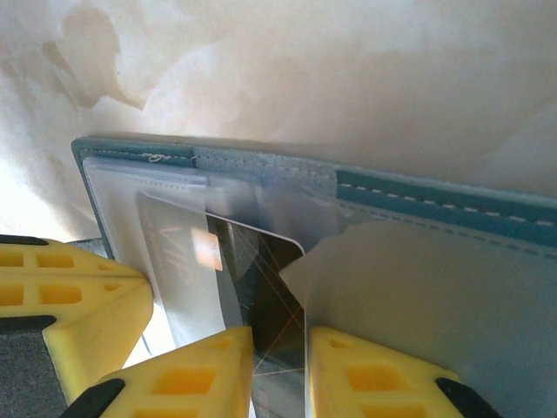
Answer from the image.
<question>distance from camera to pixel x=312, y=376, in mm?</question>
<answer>84 mm</answer>
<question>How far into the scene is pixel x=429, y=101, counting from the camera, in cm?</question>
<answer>5.6 cm</answer>
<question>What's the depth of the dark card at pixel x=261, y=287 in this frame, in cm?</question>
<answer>9.1 cm</answer>
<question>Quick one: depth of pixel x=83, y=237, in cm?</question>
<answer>15.7 cm</answer>
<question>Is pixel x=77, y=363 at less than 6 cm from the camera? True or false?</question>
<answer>false</answer>
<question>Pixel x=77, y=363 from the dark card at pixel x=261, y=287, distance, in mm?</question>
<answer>50 mm</answer>
